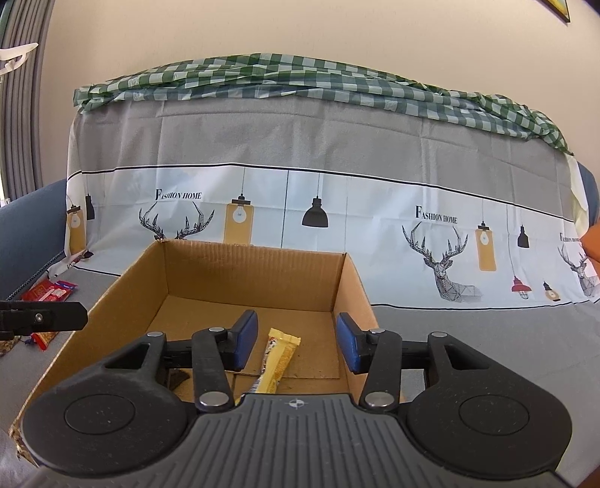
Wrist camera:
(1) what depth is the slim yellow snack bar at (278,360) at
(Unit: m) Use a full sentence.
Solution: In this image, the depth of the slim yellow snack bar at (278,360) is roughly 0.301m.
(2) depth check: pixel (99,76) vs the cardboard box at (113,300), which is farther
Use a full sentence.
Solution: Of the pair pixel (99,76) and the cardboard box at (113,300), the one farther out is pixel (99,76).
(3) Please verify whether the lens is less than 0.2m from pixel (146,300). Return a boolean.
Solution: false
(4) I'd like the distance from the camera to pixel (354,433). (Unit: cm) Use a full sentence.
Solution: Measured from the camera, pixel (354,433) is 4.6cm away.
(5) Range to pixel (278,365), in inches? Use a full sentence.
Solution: From the lens, pixel (278,365) is about 11.7in away.
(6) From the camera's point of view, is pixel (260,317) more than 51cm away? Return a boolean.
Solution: false
